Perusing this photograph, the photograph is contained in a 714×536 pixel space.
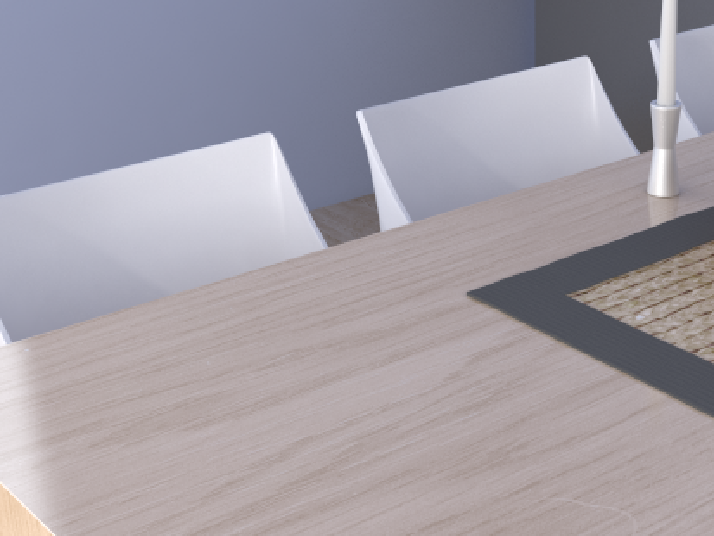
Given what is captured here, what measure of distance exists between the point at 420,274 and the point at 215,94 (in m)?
2.02

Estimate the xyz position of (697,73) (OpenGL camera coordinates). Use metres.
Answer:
(0.58, 0.33, -2.57)

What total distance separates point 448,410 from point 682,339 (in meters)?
0.28

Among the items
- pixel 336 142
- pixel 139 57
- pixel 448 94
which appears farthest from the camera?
pixel 336 142

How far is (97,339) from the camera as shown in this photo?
1680 mm

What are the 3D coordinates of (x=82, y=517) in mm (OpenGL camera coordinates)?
(-234, -215, -1354)

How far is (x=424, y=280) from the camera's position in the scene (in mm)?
1782

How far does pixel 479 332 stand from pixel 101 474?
1.45 ft

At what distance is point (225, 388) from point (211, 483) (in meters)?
0.18

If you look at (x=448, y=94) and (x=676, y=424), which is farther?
(x=448, y=94)

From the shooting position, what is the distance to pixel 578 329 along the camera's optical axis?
1.63m

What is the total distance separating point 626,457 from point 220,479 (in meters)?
0.37

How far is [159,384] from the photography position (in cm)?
158

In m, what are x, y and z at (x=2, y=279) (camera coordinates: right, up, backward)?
(-0.43, -0.01, -1.91)

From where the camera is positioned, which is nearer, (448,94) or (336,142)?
(448,94)

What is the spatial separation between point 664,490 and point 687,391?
0.60 feet

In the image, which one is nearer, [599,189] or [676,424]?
[676,424]

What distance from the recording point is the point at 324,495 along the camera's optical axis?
136 centimetres

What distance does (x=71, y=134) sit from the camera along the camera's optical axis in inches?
140

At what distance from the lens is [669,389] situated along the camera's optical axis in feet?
4.92

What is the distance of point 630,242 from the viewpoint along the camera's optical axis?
1850 millimetres

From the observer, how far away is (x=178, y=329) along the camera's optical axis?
1.69 metres

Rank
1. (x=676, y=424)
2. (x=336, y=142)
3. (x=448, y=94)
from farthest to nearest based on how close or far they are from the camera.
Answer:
(x=336, y=142) → (x=448, y=94) → (x=676, y=424)
